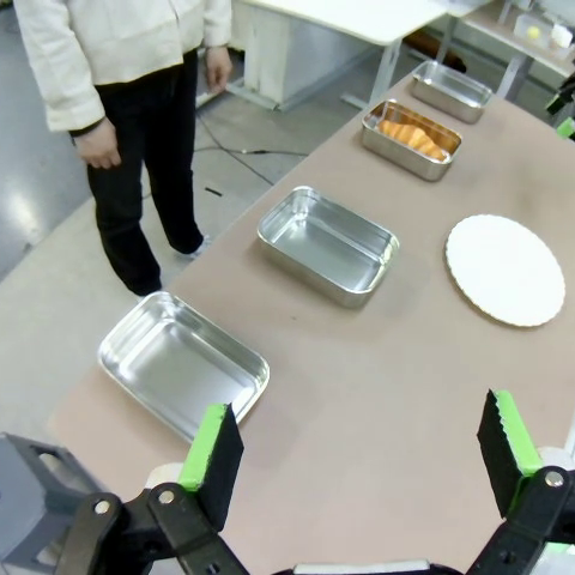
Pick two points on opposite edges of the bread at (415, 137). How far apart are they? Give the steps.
Actual size ≈ 14.3 cm
Endpoints: (381, 121), (445, 152)
Apparent size = √((445 - 381)² + (152 - 121)²) = 71 px
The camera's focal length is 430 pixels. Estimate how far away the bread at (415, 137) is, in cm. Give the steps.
Distance = focal length × actual size / apparent size = 430 × 14.3 / 71 = 86.6 cm
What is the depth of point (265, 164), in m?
2.013
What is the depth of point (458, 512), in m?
0.476
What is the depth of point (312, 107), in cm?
232.3
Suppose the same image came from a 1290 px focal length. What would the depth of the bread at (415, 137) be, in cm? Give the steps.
Distance = focal length × actual size / apparent size = 1290 × 14.3 / 71 = 259.8 cm
